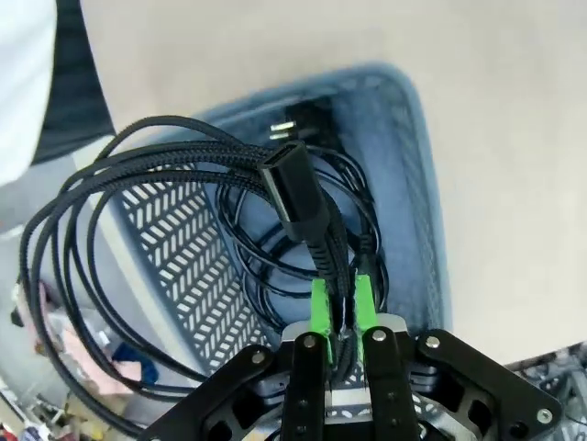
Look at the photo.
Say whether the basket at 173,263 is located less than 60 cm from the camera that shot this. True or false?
True.

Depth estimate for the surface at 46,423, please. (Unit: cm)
Roughly 177.6 cm.

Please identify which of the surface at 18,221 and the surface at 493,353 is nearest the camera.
The surface at 493,353.

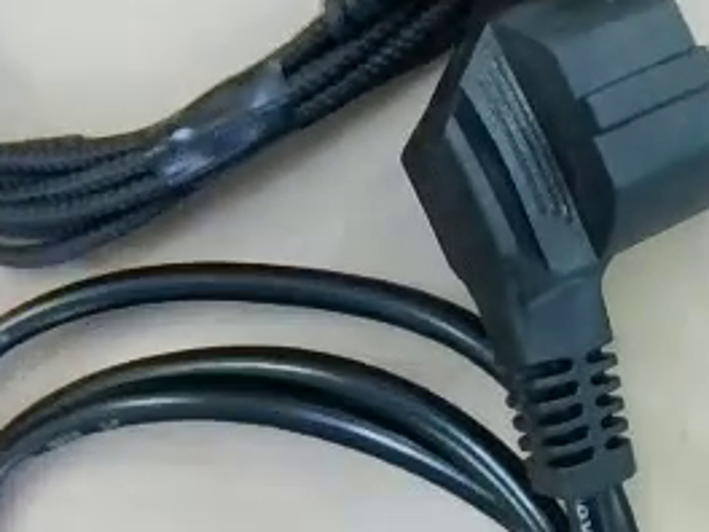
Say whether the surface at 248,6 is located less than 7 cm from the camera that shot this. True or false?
False.

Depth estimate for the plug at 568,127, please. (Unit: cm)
Roughly 11.8 cm.

